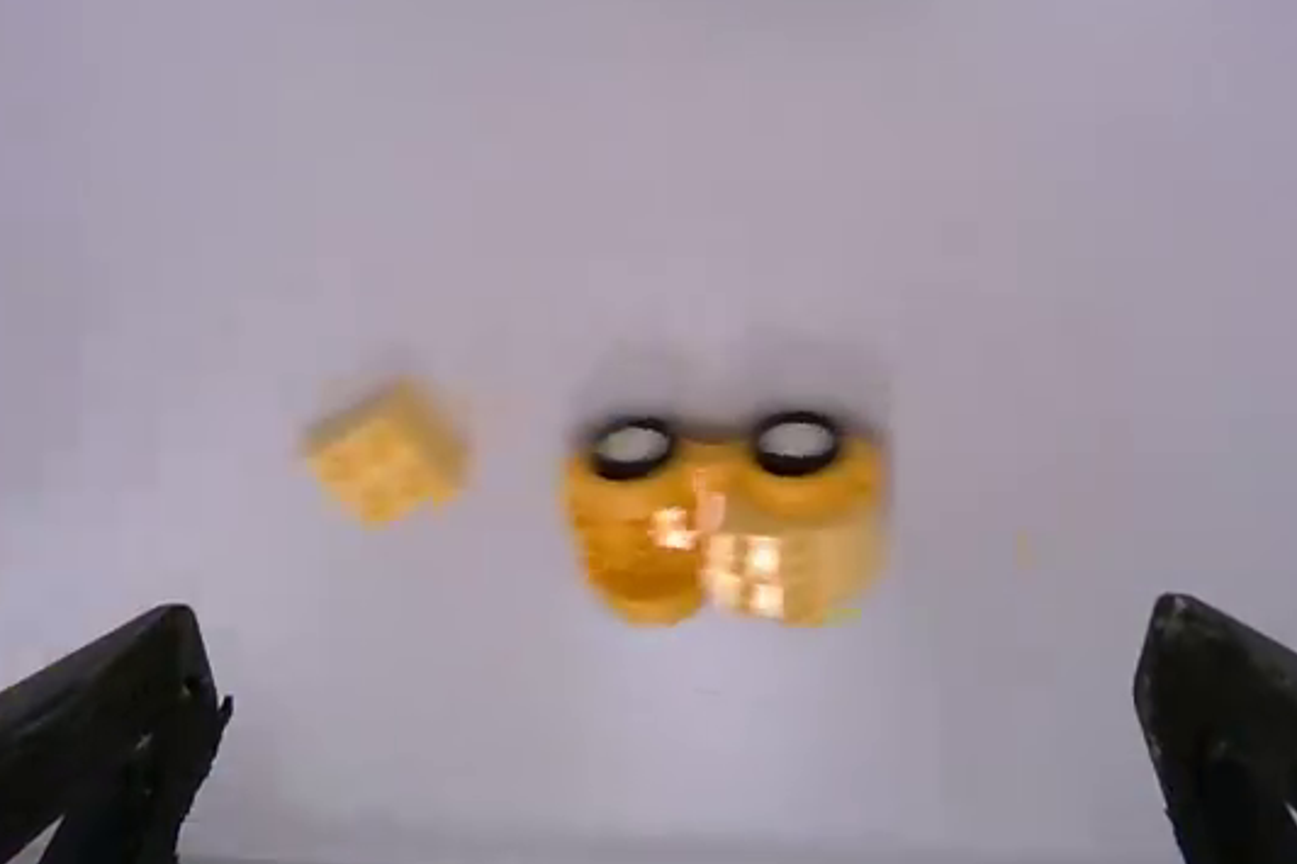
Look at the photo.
Question: In Hebrew reading order, which of the small yellow block at (x=388, y=453) or the yellow lego car would be read last?
Answer: the small yellow block

Question: In a horizontally flipped copy of this photo, is the small yellow block at (x=388, y=453) to the right or left of the yellow lego car?
Answer: right

